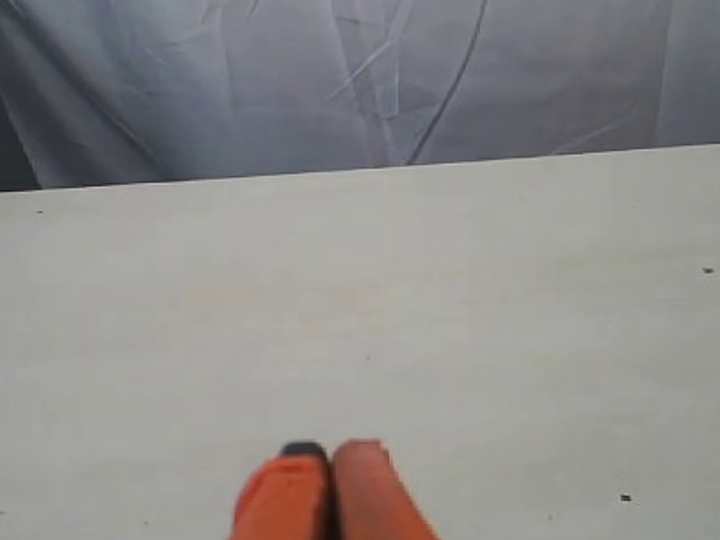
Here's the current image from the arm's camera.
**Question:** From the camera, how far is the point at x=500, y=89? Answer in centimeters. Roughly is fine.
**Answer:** around 85 cm

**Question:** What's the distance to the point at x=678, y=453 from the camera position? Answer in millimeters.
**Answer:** around 407 mm

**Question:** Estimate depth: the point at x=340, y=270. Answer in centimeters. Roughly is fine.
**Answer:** around 57 cm

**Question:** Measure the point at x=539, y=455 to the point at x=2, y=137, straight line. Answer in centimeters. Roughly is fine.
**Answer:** around 81 cm

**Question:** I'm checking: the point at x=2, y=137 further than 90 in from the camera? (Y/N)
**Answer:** N

